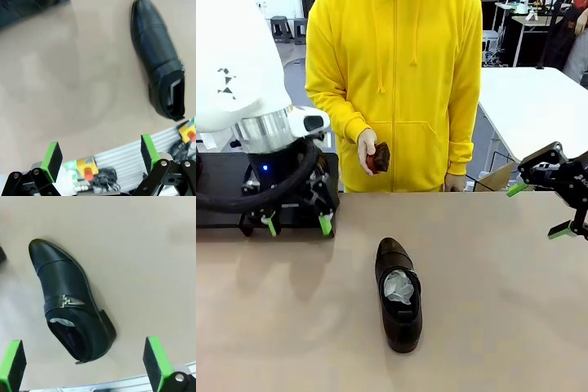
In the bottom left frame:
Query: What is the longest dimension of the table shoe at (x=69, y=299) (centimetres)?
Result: 27.3 centimetres
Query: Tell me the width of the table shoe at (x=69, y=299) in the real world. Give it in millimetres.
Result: 99 millimetres
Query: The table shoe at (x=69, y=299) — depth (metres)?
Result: 0.402 metres
